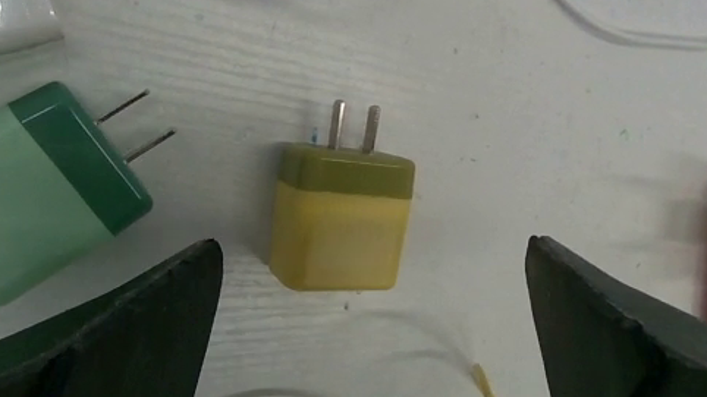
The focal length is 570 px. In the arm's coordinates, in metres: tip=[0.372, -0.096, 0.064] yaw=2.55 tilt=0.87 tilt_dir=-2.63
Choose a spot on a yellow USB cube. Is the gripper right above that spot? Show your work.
Yellow USB cube: pixel (343, 198)
Where the gripper would land: (330, 224)
Gap right in the picture ≈ 0.004 m
Gap up in the picture ≈ 0.008 m
Picture right, in the arm's axes = (cos(yaw), sin(yaw)) = (cos(2.55), sin(2.55)) = (-0.830, 0.558)
Picture up, in the arm's axes = (-sin(yaw), cos(yaw)) = (-0.558, -0.830)
Move = gap right × picture right + gap up × picture up = 0.004 × (-0.830, 0.558) + 0.008 × (-0.558, -0.830) = (-0.008, -0.004) m
Goal = tip + move = (0.372, -0.096) + (-0.008, -0.004) = (0.364, -0.100) m
Length of the move = √((-0.008)² + (-0.004)²) = 0.009 m
Lined up (within 0.02 m)? 0.009 < 0.02, so yes
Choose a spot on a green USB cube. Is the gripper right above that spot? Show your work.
Green USB cube: pixel (31, 188)
Where the gripper would land: (330, 224)
Gap right in the picture ≈ -0.077 m
Gap up in the picture ≈ 0.016 m
Picture right, in the arm's axes = (cos(yaw), sin(yaw)) = (cos(2.55), sin(2.55)) = (-0.830, 0.558)
Picture up, in the arm's axes = (-sin(yaw), cos(yaw)) = (-0.558, -0.830)
Move = gap right × picture right + gap up × picture up = -0.077 × (-0.830, 0.558) + 0.016 × (-0.558, -0.830) = (0.055, -0.056) m
Goal = tip + move = (0.372, -0.096) + (0.055, -0.056) = (0.427, -0.152) m
Length of the move = √(0.055² + (-0.056)²) = 0.078 m
Lined up (within 0.02 m)? 0.078 ≥ 0.02, so no
